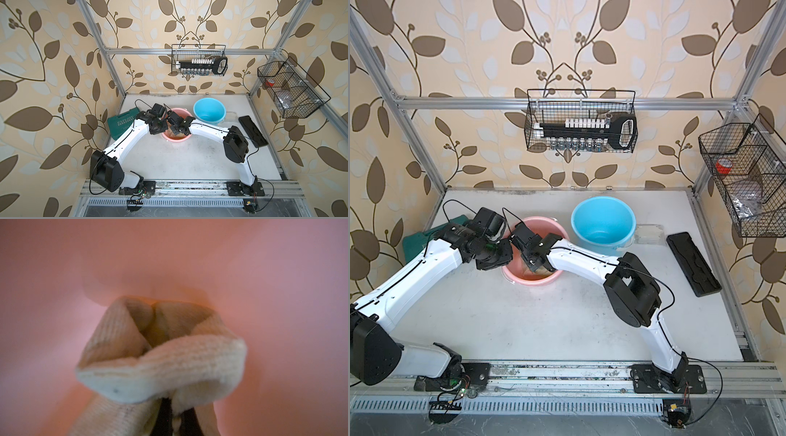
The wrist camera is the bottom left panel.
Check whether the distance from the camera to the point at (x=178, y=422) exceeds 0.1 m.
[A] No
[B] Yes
[A]
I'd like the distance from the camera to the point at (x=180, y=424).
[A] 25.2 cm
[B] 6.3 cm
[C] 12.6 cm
[B]
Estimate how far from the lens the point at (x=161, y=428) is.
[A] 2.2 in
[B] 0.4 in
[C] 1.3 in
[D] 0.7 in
[A]
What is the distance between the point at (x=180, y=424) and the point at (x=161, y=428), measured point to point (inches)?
0.4 in.
